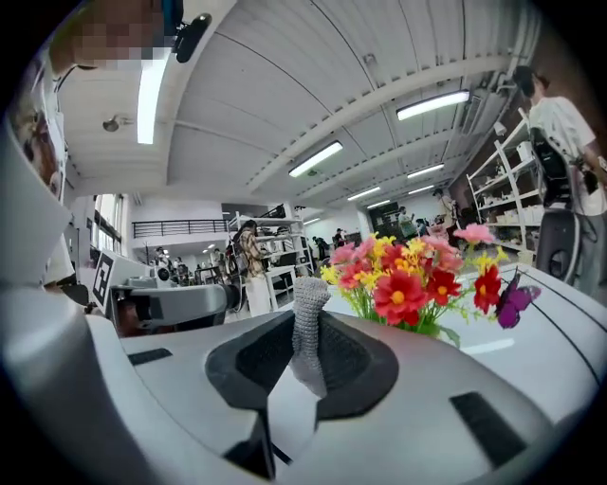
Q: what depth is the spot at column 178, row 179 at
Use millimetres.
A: Roughly 2349 millimetres from the viewpoint.
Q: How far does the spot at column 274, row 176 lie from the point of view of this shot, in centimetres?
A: 345.9 centimetres or so.
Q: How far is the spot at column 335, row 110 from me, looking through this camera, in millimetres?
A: Estimated at 1744 millimetres.
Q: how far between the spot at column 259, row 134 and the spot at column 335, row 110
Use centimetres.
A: roughly 128.9 centimetres
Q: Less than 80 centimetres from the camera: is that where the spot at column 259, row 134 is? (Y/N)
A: N.
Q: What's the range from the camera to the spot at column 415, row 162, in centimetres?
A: Close to 365.0 centimetres.
